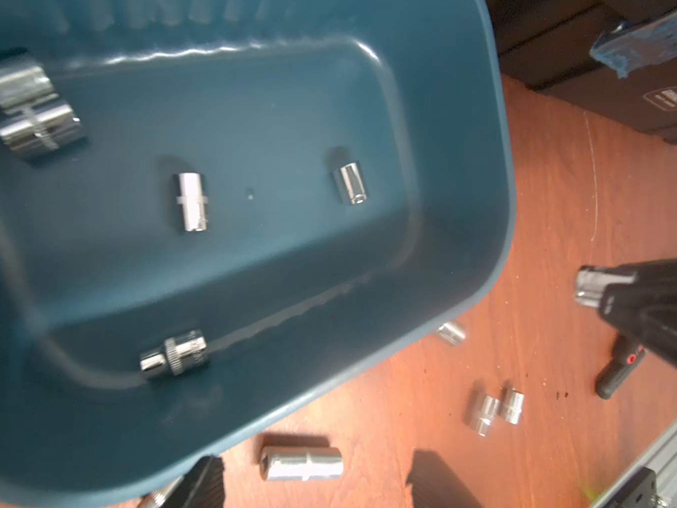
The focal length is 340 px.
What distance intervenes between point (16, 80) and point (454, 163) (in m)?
0.21

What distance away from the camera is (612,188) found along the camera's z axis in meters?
0.36

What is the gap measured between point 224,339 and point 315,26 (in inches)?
6.52

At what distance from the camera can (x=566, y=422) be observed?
342mm

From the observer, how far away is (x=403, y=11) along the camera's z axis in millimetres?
186

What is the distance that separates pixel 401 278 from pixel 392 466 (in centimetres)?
13.2

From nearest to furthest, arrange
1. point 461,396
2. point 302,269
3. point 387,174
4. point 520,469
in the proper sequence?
point 302,269 < point 387,174 < point 461,396 < point 520,469

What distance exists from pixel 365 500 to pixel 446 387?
0.315 ft

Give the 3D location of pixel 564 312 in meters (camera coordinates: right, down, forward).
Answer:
(0.216, 0.053, 0.331)

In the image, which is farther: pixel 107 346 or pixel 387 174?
pixel 387 174

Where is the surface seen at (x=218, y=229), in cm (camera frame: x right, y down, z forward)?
(-6.3, -1.1, 17.2)

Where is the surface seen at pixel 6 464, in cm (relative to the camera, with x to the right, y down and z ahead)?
(-9.7, 5.7, 9.0)

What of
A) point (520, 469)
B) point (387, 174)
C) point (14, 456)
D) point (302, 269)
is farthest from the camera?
point (520, 469)

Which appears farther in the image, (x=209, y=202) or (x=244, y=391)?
(x=209, y=202)

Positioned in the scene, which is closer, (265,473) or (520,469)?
(265,473)

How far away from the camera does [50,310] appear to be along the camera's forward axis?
5.41 inches

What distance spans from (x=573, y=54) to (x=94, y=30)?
27.1cm

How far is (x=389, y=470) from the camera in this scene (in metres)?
0.23

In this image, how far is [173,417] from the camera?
128 millimetres

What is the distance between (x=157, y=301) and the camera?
0.517ft

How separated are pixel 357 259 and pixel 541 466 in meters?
0.29

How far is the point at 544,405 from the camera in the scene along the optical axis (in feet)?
1.05

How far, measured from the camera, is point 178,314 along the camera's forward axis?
0.16m
